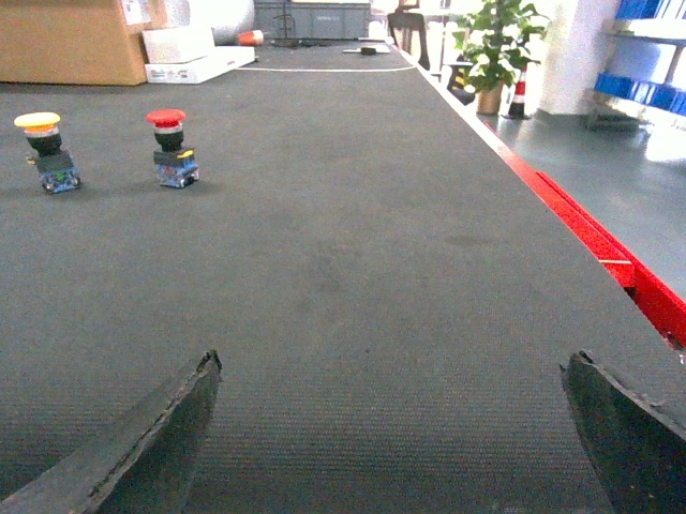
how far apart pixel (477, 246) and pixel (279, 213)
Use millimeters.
Between pixel (477, 246) and pixel (279, 213), the distance is 195 mm.
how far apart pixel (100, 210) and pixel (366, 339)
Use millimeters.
Between pixel (100, 210) and pixel (366, 339), the distance is 325 mm.
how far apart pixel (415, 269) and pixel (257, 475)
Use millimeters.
Between pixel (415, 269) and pixel (257, 475), the distance is 196 mm.
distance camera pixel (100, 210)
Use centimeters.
From the viewpoint of this photo, pixel (100, 210) is 43.5 cm away.
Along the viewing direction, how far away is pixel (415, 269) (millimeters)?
Relative to the camera, pixel (415, 269) sits at a depth of 348 mm.
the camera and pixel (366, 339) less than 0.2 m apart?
no
